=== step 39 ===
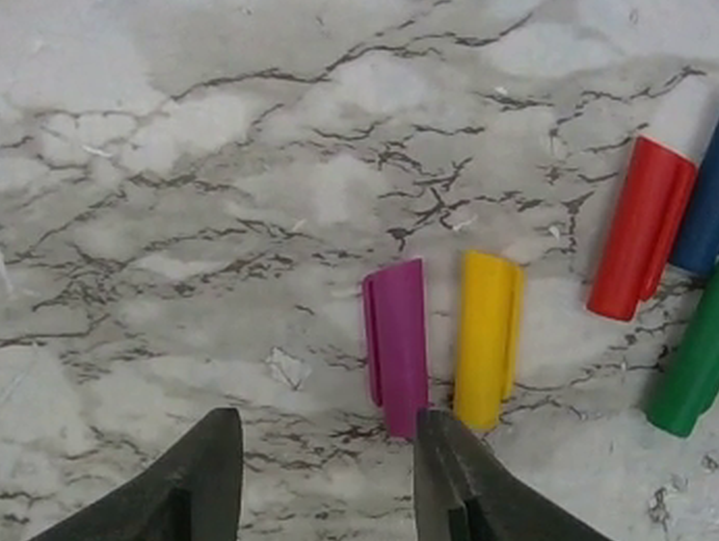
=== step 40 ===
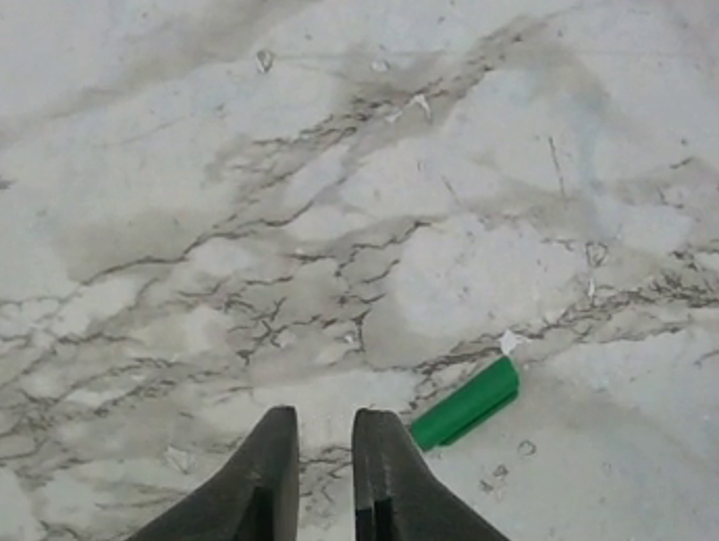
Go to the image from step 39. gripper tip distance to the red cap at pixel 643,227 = 87 millimeters
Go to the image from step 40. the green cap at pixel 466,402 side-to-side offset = right: 42 millimeters
